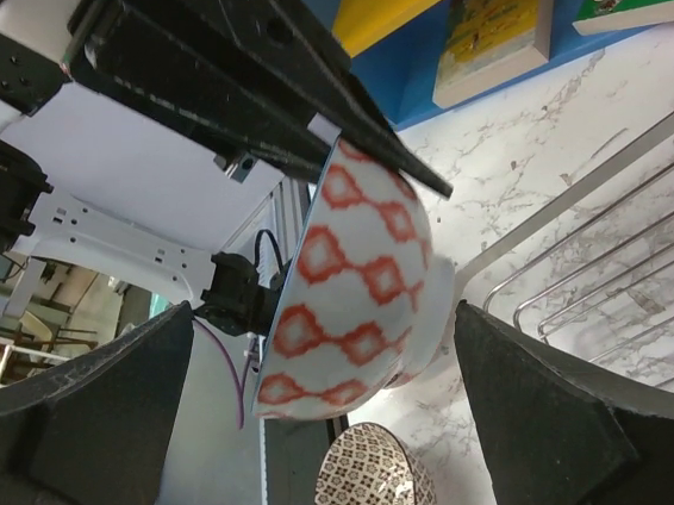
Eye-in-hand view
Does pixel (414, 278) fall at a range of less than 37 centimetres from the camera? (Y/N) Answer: Y
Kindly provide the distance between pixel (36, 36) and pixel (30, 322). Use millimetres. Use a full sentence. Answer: Measured in 3D, the distance from pixel (36, 36) to pixel (30, 322) is 5596 millimetres.
